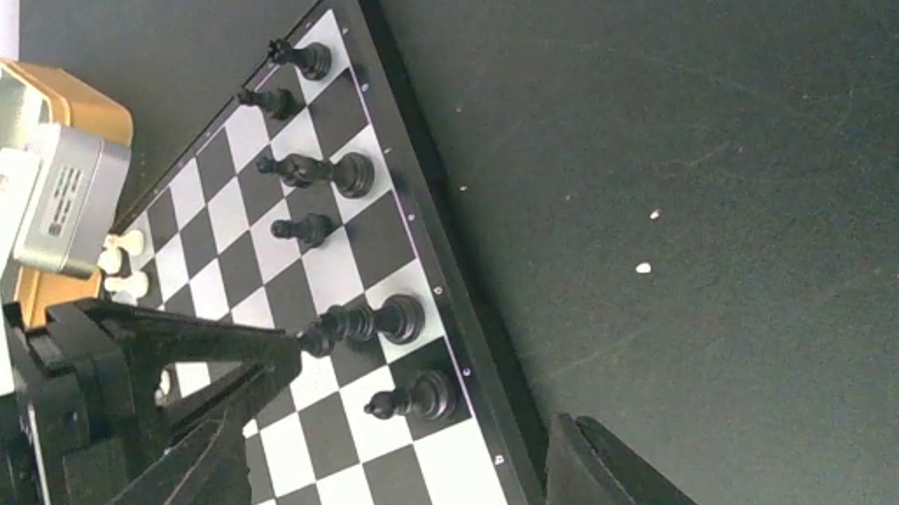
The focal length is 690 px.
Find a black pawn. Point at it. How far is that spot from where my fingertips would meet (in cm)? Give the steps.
Where the fingertips would meet: at (397, 456), depth ≈ 9.6 cm
Black pawn: at (312, 60), depth ≈ 30.7 cm
Forward = object depth - fingertip depth = 30.7 - 9.6 = 21.1 cm
Right of the fingertips ≈ -3.2 cm
Down from the fingertips ≈ -10.4 cm
Total distance = sqrt(forward^2 + right^2 + down^2) = sqrt(21.1^2 + (-3.2)^2 + (-10.4)^2) = 23.7 cm
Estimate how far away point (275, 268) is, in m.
0.329
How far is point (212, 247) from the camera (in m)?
0.370
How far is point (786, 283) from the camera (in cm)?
19.0
